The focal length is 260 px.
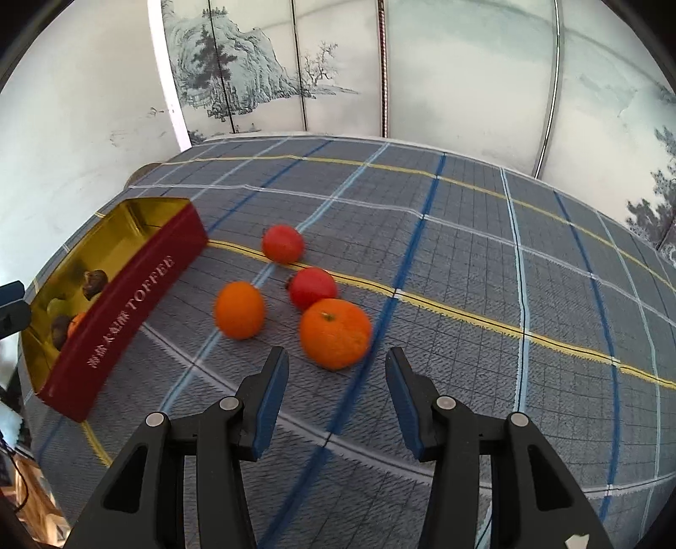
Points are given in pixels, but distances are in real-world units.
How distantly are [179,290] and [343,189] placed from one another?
0.693 feet

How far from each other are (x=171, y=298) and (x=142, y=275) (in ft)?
0.116

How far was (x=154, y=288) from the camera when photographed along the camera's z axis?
0.623 feet

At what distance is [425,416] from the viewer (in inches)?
2.78

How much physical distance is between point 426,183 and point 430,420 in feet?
0.990

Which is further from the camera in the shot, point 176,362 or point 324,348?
point 176,362

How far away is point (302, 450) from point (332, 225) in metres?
0.195

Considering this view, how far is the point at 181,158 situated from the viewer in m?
0.508

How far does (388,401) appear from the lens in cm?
13.4

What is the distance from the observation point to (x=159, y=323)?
181 millimetres

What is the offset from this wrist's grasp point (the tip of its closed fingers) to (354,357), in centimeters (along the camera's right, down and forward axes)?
(0.9, 0.2, 0.9)

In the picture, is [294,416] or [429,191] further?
[429,191]

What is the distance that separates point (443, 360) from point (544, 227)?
0.779 ft

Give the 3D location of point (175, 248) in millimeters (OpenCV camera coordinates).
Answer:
(-146, -36, 205)

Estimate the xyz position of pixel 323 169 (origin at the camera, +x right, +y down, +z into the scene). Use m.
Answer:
(-0.017, -0.167, 0.341)

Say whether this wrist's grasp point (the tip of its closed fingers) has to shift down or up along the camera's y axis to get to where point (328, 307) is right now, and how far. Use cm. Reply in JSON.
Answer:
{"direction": "up", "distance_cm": 2.5}

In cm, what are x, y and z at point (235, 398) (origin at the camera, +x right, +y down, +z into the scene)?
(-3.3, 3.7, 7.6)

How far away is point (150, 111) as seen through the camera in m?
1.092

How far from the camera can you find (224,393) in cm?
14.3

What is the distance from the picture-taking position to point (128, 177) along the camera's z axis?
46.15 inches

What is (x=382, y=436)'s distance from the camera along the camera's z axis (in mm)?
122

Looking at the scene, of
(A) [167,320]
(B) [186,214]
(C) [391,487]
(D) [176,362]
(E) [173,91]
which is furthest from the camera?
(E) [173,91]

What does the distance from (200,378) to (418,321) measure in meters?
0.152

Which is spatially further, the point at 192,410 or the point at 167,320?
the point at 167,320

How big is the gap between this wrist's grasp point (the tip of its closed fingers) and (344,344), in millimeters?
9

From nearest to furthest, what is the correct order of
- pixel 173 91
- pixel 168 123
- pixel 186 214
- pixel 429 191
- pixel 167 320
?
pixel 167 320
pixel 186 214
pixel 429 191
pixel 173 91
pixel 168 123

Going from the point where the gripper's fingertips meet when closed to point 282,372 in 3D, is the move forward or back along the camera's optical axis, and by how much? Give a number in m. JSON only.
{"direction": "back", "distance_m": 0.027}
